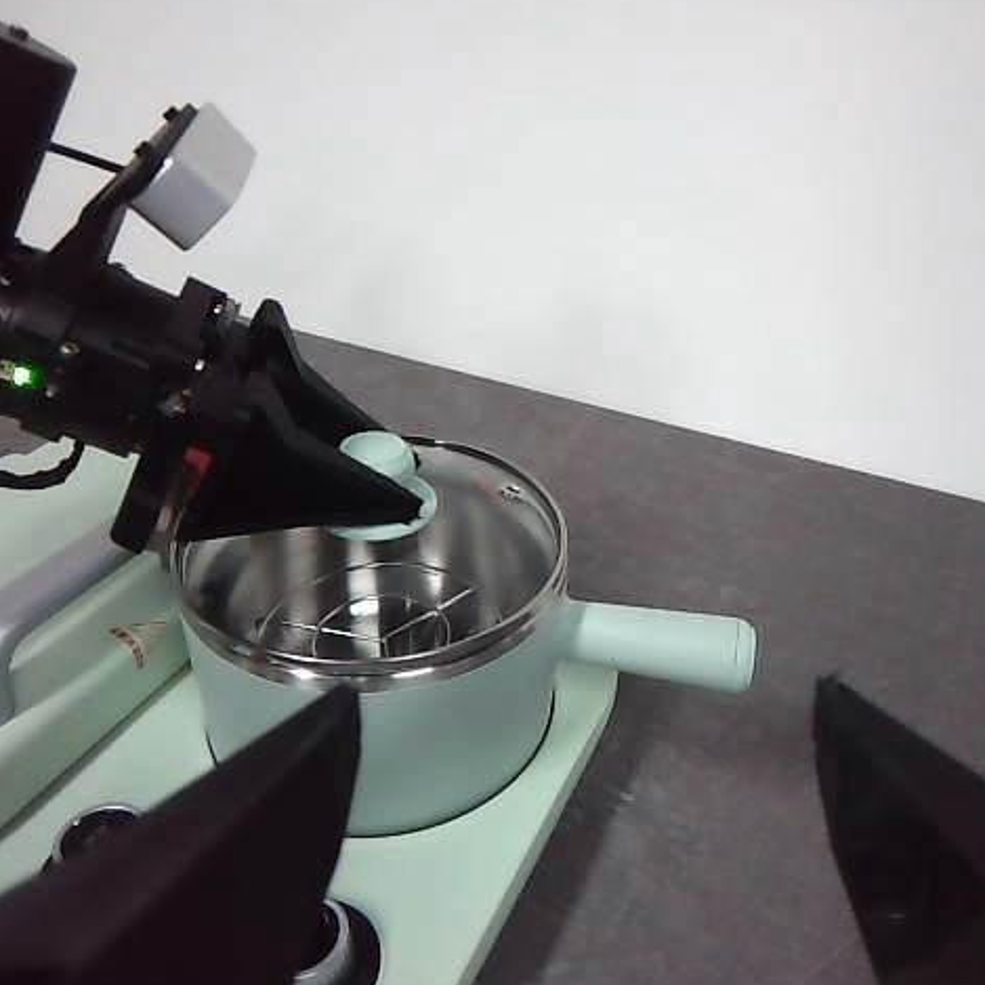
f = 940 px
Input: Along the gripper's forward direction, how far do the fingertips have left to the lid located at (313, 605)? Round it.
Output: About 0.28 m, forward only.
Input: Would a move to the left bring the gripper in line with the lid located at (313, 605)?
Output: yes
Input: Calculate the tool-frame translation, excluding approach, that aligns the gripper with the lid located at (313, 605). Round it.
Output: Move 0.12 m to the left and 0.13 m down.
